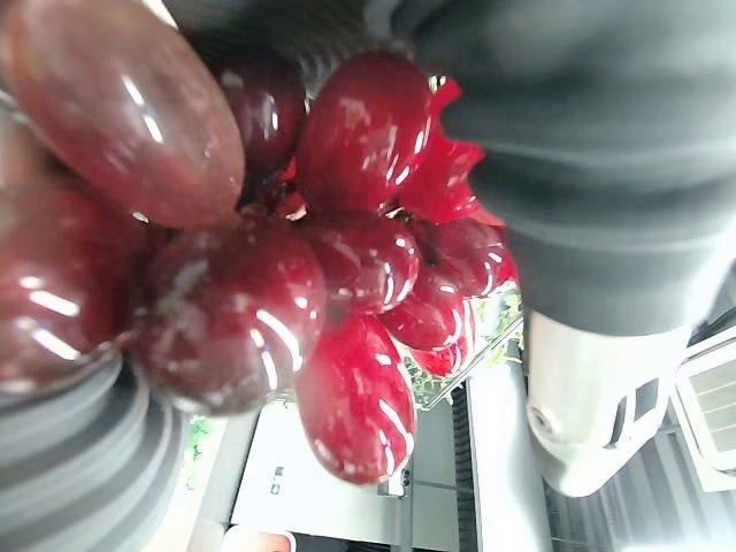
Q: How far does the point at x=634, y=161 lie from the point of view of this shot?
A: Approximately 53 millimetres.
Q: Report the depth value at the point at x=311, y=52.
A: Approximately 75 millimetres.
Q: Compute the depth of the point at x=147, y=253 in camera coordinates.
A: Approximately 68 millimetres.
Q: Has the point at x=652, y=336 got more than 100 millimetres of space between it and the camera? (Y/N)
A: N.
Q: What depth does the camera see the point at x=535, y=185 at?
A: Approximately 57 millimetres.
